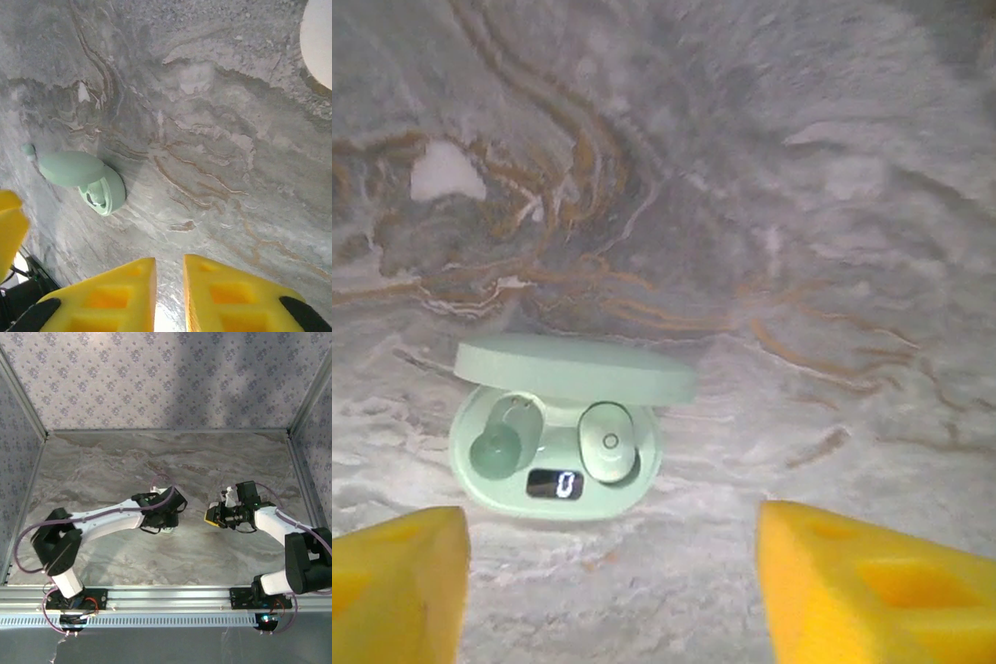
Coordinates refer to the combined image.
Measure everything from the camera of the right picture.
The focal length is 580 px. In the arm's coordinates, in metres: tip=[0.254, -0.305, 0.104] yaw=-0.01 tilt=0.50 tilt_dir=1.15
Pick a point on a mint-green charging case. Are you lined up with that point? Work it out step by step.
Mint-green charging case: at (557, 465)
Where the gripper would land: (556, 449)
Gap right in the image: about 0.000 m
Gap up in the image: about -0.004 m
Image right, in the arm's axes = (cos(yaw), sin(yaw)) = (cos(-0.01), sin(-0.01)) = (1.000, -0.010)
Image up, in the arm's axes = (-sin(yaw), cos(yaw)) = (0.010, 1.000)
Move = gap right * image right + gap up * image up = 0.000 * (1.000, -0.010) + (-0.004) * (0.010, 1.000) = (0.000, -0.004) m
Target = tip + move = (0.254, -0.305) + (0.000, -0.004) = (0.254, -0.309) m
Distance to move = sqrt(0.000^2 + (-0.004)^2) = 0.004 m
Lined up (within 0.02 m)? 0.004 < 0.02, so yes
